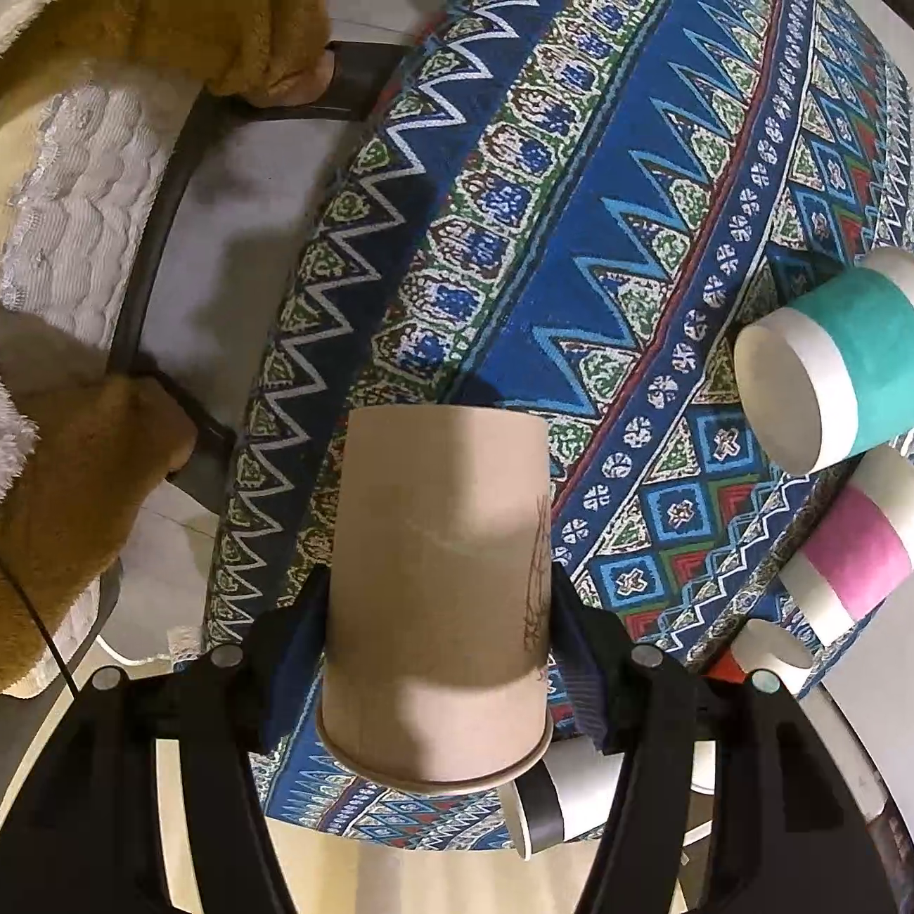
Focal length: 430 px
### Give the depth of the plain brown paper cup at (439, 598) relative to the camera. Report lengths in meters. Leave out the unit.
0.083

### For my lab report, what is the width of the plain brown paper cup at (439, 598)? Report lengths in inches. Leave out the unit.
2.0

